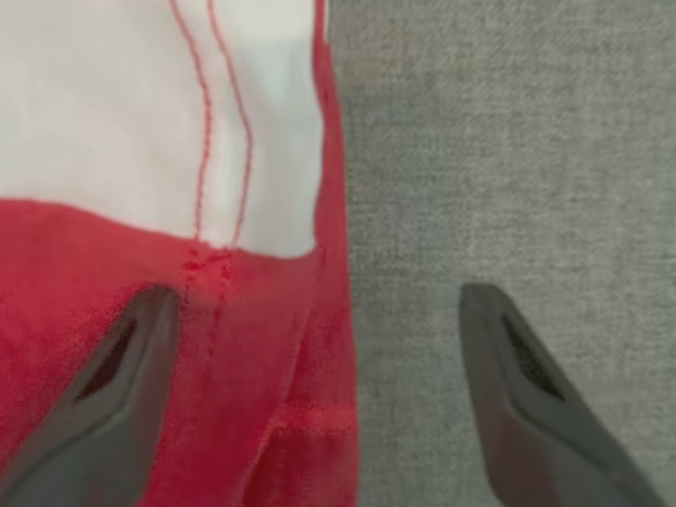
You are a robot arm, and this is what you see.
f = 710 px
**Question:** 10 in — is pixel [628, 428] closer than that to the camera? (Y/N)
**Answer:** Y

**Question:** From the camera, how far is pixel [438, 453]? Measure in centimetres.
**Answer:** From the lens, pixel [438, 453] is about 12.4 cm away.

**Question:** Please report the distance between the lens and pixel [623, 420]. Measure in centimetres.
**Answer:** From the viewpoint of this photo, pixel [623, 420] is 12.7 cm away.

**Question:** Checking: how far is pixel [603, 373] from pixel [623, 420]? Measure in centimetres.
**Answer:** The straight-line distance between pixel [603, 373] and pixel [623, 420] is 1.0 cm.

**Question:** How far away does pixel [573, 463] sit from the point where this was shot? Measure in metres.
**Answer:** The z-distance from the camera to pixel [573, 463] is 0.078 m.

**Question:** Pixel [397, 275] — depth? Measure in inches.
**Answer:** The distance between the lens and pixel [397, 275] is 4.7 in.

